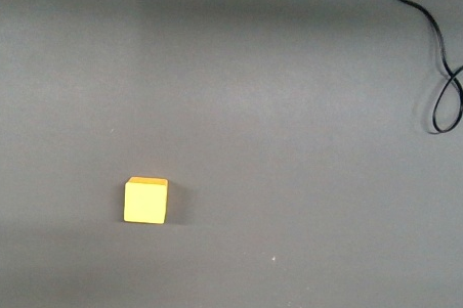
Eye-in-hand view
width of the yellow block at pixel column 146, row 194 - 0.051 metres.
